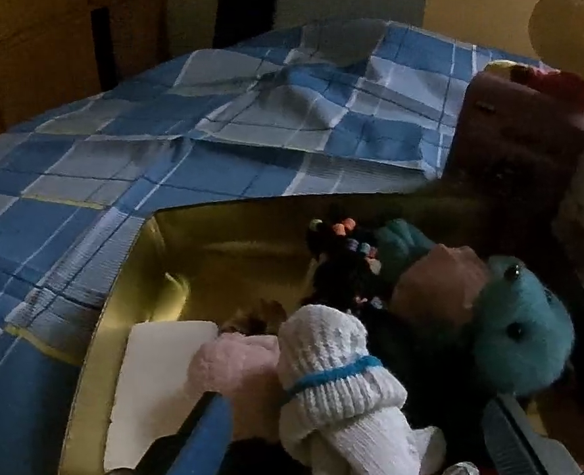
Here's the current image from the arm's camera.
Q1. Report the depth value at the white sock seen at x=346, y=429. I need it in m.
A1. About 0.129 m.

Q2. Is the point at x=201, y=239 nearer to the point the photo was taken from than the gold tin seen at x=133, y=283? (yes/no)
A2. No.

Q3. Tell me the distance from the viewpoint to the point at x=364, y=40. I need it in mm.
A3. About 664 mm.

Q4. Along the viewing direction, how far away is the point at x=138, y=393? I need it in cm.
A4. About 19.9 cm.

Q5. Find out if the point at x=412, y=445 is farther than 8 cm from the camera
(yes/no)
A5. Yes.

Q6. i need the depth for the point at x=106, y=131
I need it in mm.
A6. About 531 mm.

